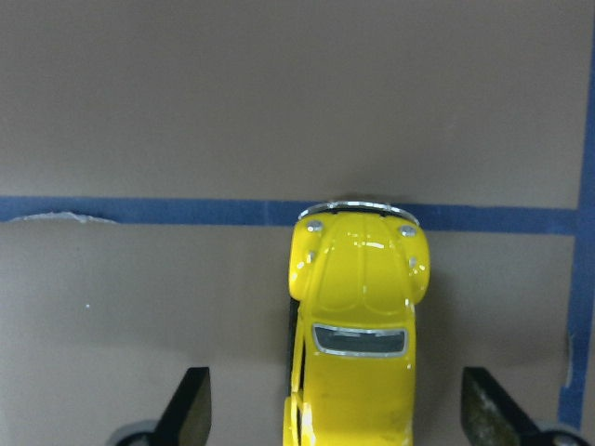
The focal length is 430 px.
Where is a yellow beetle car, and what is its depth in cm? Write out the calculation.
Pixel: (360, 255)
Opposite edges: (294, 322), (414, 326)
Apparent span = √((414 − 294)² + (326 − 322)²) = 120 px
Real span ≈ 3.8 cm
Depth = focal length × real span / apparent span = 430 × 3.8 / 120 = 13.6 cm
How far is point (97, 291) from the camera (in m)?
0.173
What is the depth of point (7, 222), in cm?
17.0
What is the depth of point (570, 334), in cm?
17.2
